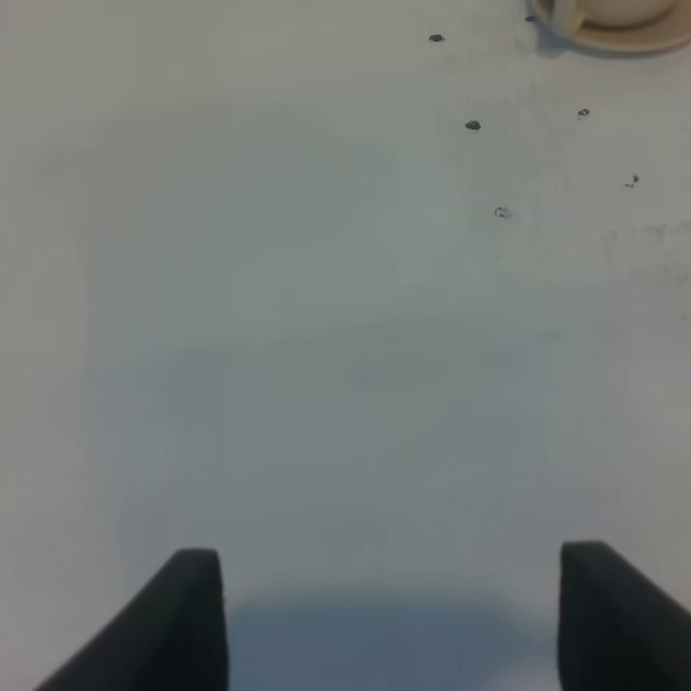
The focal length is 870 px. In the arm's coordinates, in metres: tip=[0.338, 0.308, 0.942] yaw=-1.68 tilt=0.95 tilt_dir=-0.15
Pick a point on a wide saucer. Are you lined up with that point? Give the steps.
Wide saucer: at (642, 32)
Spot straight below the gripper: below the picture
Gap right in the picture ≈ 0.167 m
Gap up in the picture ≈ 0.367 m
Picture right, in the arm's axes = (cos(yaw), sin(yaw)) = (cos(-1.68), sin(-1.68)) = (-0.109, -0.994)
Picture up, in the arm's axes = (-sin(yaw), cos(yaw)) = (0.994, -0.109)
Move = gap right · picture right + gap up · picture up = 0.167 · (-0.109, -0.994) + 0.367 · (0.994, -0.109) = (0.347, -0.206) m
New position = tip + move = (0.338, 0.308) + (0.347, -0.206) = (0.685, 0.102) m
Length of the move = √(0.347² + (-0.206)²) = 0.404 m
Lined up (within 0.02 m)? 0.404 ≥ 0.02, so no
